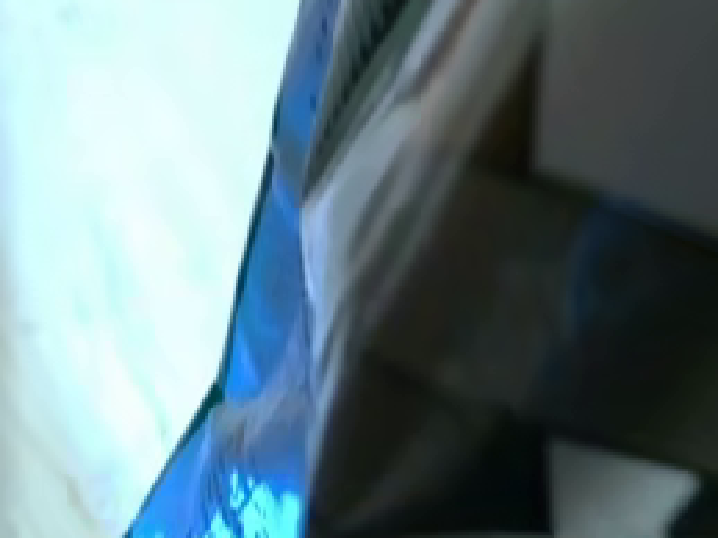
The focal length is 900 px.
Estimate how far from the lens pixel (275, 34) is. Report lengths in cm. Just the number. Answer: 21.0
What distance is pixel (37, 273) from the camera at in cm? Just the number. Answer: 23.4
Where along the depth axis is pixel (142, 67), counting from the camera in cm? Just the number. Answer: 21.4
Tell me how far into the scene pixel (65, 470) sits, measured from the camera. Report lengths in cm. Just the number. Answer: 25.5
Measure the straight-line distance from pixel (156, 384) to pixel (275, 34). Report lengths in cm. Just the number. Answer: 9.7
